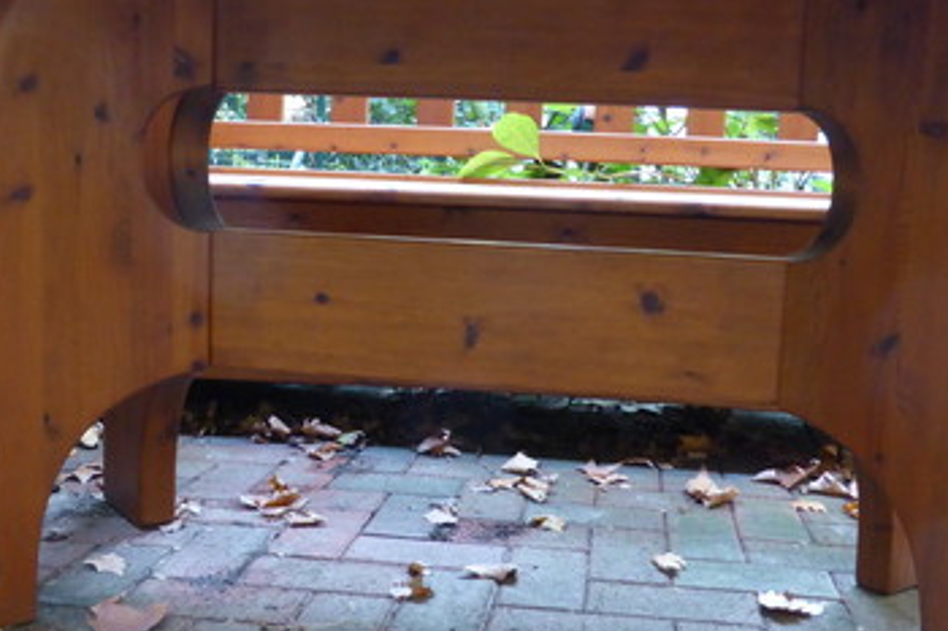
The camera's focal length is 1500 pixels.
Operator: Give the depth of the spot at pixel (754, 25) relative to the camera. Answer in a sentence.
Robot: The camera depth at the spot at pixel (754, 25) is 133 centimetres.
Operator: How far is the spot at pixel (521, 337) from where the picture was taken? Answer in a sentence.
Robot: The distance between the lens and the spot at pixel (521, 337) is 140 centimetres.
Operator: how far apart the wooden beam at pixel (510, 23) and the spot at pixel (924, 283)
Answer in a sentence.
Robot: distance from the wooden beam at pixel (510, 23) to the spot at pixel (924, 283) is roughly 43 centimetres
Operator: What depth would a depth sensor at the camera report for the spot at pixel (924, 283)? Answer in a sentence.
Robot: Seen from the camera, the spot at pixel (924, 283) lies at a depth of 128 centimetres.
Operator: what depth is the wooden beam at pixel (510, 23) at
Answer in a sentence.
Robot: In camera coordinates, the wooden beam at pixel (510, 23) has a depth of 136 centimetres.
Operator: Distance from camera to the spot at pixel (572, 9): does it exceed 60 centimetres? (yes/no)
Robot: yes
